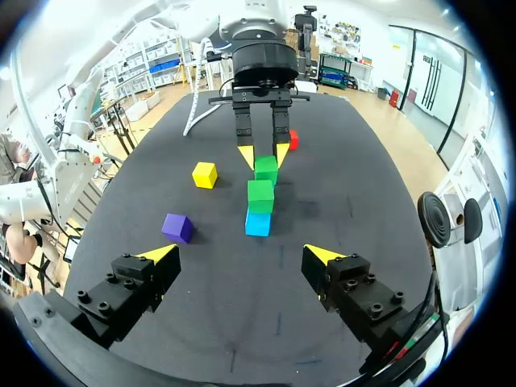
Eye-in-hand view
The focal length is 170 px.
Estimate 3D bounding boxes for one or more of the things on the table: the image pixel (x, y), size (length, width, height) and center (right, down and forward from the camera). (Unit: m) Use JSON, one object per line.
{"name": "purple cube", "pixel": [178, 228], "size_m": [0.032, 0.031, 0.031], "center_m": [-0.108, 0.051, 0.211]}
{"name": "yellow cube", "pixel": [204, 175], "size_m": [0.032, 0.031, 0.030], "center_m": [-0.086, -0.028, 0.272]}

